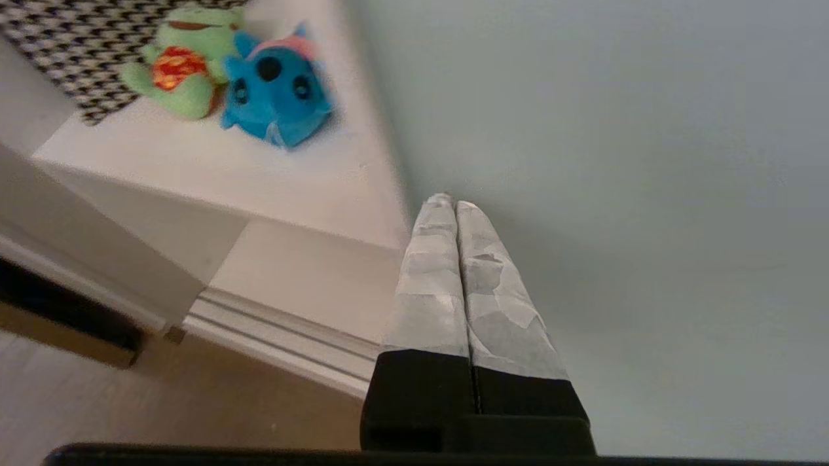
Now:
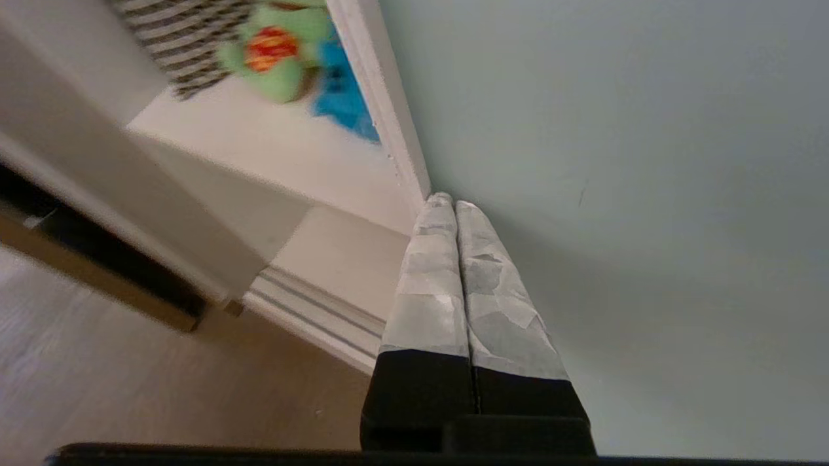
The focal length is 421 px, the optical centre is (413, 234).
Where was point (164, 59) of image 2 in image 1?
[67, 84]
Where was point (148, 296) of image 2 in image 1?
[77, 333]
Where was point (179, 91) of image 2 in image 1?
[87, 116]
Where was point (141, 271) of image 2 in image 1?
[67, 309]
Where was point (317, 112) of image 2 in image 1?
[228, 124]
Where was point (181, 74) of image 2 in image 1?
[88, 98]
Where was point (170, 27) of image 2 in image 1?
[70, 51]
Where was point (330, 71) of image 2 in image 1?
[234, 84]
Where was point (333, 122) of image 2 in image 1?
[243, 133]
